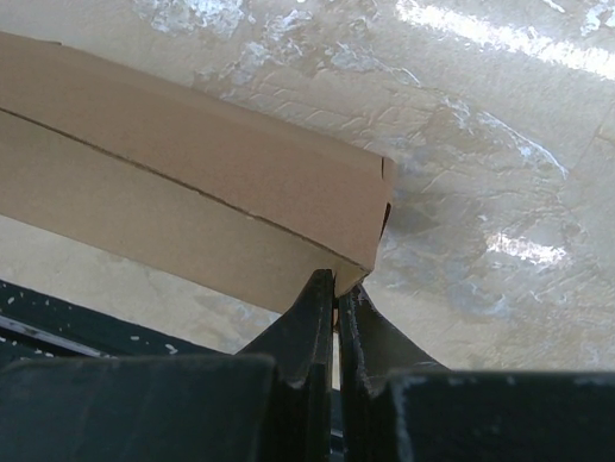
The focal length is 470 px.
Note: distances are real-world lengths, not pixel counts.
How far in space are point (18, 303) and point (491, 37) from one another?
0.322 m

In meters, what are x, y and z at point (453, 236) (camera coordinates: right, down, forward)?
(0.075, 0.003, 0.237)

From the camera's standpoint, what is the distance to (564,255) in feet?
0.743

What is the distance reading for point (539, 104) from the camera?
0.209 m

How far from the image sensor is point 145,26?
242 millimetres

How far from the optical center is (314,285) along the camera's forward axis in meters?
0.129

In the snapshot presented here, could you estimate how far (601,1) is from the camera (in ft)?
0.630

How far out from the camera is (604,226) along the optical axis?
0.715 feet

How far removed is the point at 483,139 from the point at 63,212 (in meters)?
0.182

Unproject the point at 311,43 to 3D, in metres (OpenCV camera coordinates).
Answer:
(0.002, -0.091, 0.226)

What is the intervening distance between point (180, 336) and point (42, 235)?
0.104 m

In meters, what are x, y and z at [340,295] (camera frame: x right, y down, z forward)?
(0.009, 0.017, 0.122)

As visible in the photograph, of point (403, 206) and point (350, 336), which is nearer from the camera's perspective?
point (350, 336)

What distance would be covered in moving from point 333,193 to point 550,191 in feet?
0.447

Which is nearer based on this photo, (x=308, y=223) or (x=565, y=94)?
(x=308, y=223)

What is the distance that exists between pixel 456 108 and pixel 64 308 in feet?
0.871

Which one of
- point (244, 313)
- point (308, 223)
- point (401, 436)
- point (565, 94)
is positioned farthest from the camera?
point (244, 313)

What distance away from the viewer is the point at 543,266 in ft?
0.756

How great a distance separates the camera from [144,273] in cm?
28.6

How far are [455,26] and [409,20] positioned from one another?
0.021m

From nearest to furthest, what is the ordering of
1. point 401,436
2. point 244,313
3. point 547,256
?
point 401,436 → point 547,256 → point 244,313

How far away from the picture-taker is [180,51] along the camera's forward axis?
0.794 ft

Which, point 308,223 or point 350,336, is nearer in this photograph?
point 350,336
